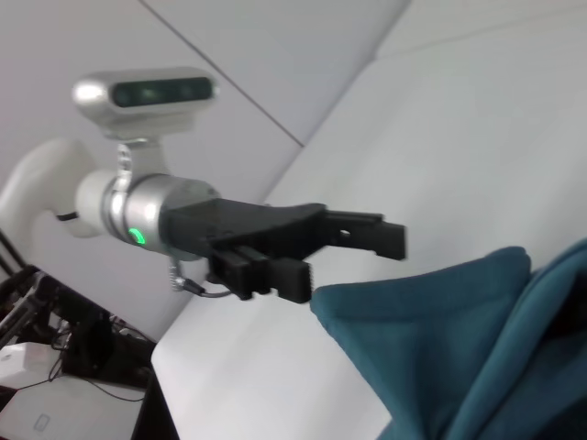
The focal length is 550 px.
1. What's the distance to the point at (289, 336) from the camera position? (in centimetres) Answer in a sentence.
Relative to the camera, the point at (289, 336) sits at a depth of 58.4 centimeters.
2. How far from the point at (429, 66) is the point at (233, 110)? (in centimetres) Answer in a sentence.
The vector from the point at (233, 110) to the point at (429, 66) has a length of 31.5 centimeters.
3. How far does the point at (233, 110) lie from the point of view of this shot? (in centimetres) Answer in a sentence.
From the lens, the point at (233, 110) is about 88.1 centimeters away.
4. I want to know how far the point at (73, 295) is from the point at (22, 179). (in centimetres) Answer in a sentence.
The distance from the point at (73, 295) to the point at (22, 179) is 115.6 centimeters.
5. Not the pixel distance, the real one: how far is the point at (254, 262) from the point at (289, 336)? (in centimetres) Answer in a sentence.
The point at (289, 336) lies at a distance from the point at (254, 262) of about 33.4 centimeters.
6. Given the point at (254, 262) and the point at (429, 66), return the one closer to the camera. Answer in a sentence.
In this photo, of the point at (254, 262) and the point at (429, 66), the one closer to the camera is the point at (254, 262).
